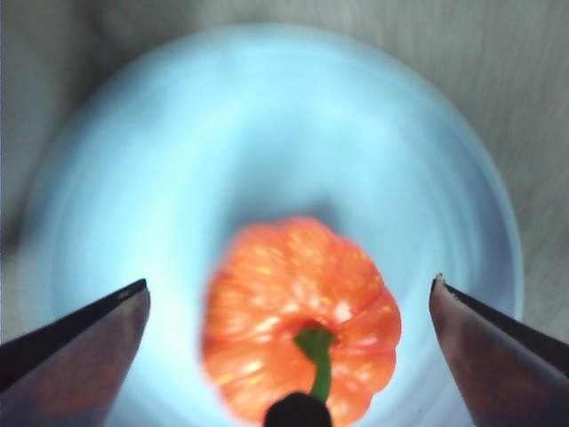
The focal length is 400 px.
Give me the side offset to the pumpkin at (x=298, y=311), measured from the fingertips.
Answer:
Right by 0.2 cm.
